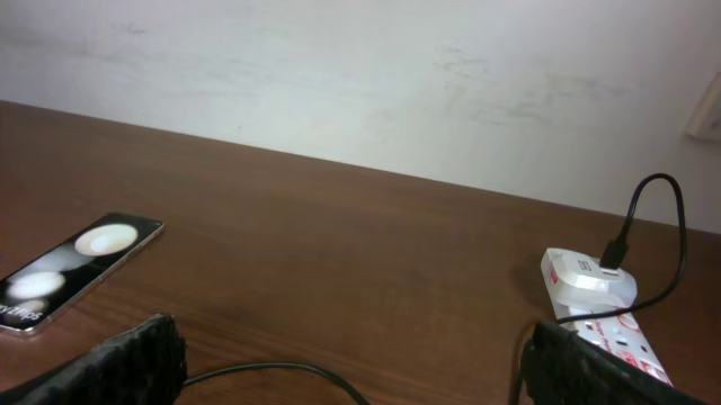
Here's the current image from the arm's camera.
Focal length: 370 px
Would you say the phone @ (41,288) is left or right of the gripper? left
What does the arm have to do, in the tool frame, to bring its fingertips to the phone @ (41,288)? 276 mm to the left, 129 mm down and 181 mm forward
